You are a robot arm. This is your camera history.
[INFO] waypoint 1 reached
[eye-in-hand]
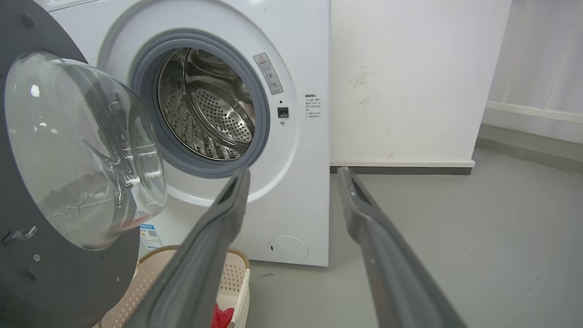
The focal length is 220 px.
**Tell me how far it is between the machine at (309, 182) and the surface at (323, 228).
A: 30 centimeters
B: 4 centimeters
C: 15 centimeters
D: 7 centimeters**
C: 15 centimeters

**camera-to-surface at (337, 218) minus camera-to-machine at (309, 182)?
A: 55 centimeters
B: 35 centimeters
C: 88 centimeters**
B: 35 centimeters

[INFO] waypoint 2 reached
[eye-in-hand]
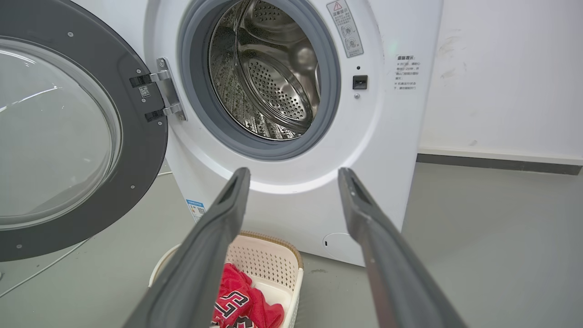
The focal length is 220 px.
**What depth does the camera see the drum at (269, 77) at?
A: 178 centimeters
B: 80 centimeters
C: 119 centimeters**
B: 80 centimeters

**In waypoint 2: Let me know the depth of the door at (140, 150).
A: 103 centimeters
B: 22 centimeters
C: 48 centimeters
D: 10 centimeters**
C: 48 centimeters

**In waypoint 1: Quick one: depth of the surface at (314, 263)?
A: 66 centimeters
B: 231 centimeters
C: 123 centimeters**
A: 66 centimeters

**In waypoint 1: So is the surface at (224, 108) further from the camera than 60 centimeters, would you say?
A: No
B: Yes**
B: Yes

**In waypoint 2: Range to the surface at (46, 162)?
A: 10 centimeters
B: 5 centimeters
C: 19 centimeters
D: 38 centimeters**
D: 38 centimeters

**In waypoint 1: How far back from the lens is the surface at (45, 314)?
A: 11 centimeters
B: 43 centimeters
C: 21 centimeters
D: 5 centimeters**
C: 21 centimeters

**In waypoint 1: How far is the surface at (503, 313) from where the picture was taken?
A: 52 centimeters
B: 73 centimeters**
A: 52 centimeters

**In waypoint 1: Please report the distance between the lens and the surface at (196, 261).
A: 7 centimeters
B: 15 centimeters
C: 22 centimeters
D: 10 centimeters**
A: 7 centimeters

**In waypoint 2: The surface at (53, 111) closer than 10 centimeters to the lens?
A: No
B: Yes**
A: No

